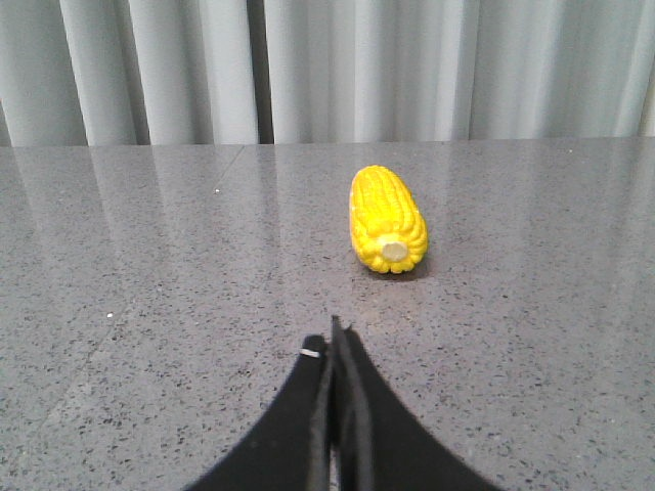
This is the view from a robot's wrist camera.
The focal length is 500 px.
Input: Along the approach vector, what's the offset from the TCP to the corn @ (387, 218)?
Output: 21.4 centimetres
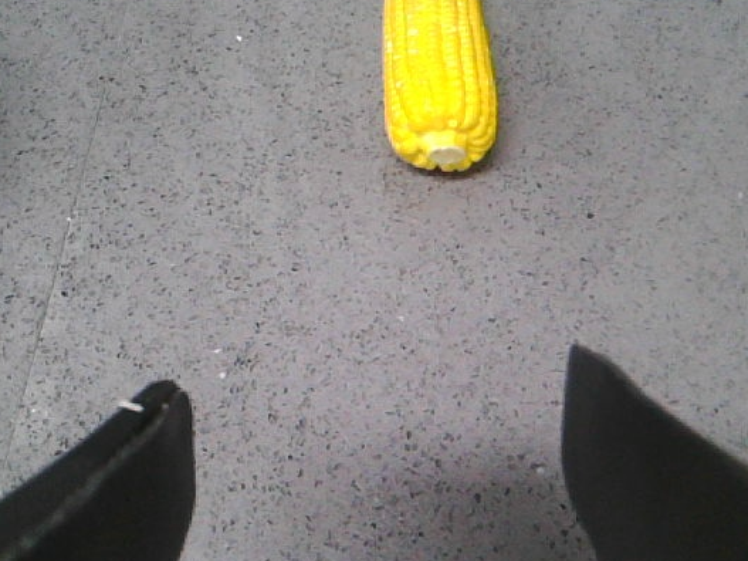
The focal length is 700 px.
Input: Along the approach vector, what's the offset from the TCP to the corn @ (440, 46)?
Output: 23.0 centimetres
